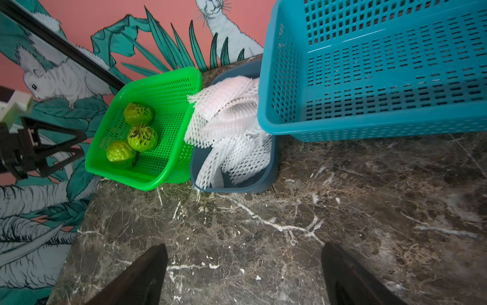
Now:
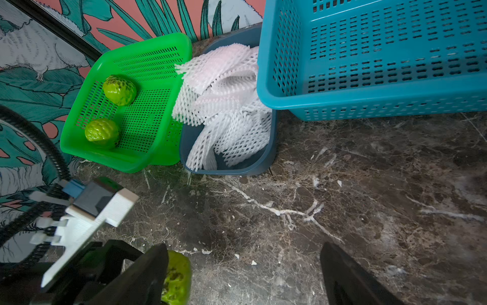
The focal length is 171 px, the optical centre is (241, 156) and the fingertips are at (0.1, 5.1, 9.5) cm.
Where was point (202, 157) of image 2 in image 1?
[210, 176]
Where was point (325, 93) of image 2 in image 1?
[320, 120]
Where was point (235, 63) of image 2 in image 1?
[239, 93]
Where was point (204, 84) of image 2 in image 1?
[212, 112]
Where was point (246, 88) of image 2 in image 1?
[248, 115]
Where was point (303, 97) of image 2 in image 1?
[299, 124]
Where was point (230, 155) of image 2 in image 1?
[236, 174]
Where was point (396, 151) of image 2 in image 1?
[390, 169]
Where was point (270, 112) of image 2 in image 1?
[271, 135]
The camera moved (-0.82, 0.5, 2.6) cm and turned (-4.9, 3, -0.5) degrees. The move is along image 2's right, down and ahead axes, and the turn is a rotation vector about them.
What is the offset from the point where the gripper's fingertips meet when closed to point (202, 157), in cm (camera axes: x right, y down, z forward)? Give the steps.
Match in image 1: (210, 176)
Lens distortion: small
Without the rotation = (210, 176) rotated by (4.9, -3, 0.5) degrees = (201, 161)
Disparity in y = 161 - 157 = 4 px, too small to triangulate
Depth ≈ 25.6 cm
Right of the camera = (x - centre x) · depth / focal length = (202 - 241) · 25.6 / 171 = -5.8 cm
Down from the camera = (y - centre y) · depth / focal length = (157 - 156) · 25.6 / 171 = 0.1 cm
Offset = (right, down, depth) - fingertips = (-5.8, 0.1, 25.6) - (0.1, 5.1, 9.5) = (-5.9, -5.0, 16.1) cm
Between the fingers? no
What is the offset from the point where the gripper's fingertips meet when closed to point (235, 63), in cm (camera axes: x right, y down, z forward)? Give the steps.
Match in image 1: (239, 93)
Lens distortion: small, but non-square pixels can throw off triangulation
Depth ≈ 25.3 cm
Right of the camera ≈ -0.9 cm
Down from the camera ≈ -12.9 cm
Offset = (right, down, depth) - fingertips = (-0.9, -12.9, 25.3) - (0.1, 5.1, 9.5) = (-1.0, -18.0, 15.8) cm
Between the fingers? no
